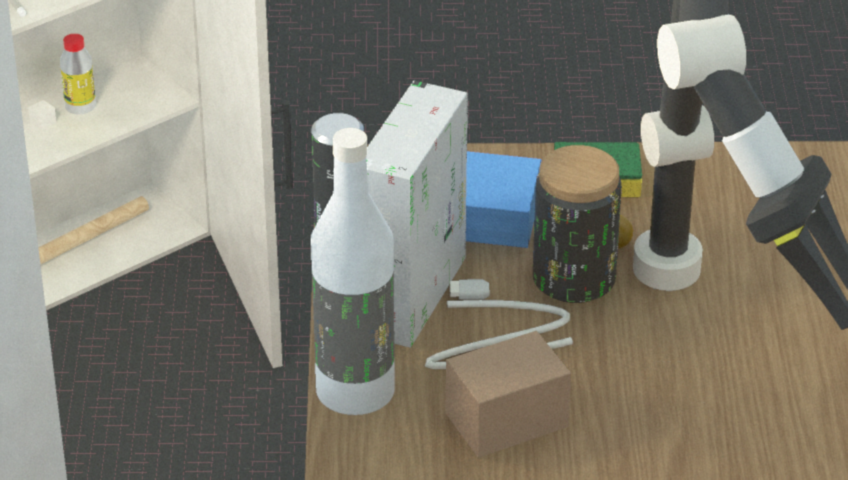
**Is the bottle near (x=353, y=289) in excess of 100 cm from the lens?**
Yes

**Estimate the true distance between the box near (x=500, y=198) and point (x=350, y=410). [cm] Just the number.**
32

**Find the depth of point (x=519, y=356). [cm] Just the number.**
235

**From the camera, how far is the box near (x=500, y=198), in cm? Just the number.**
257

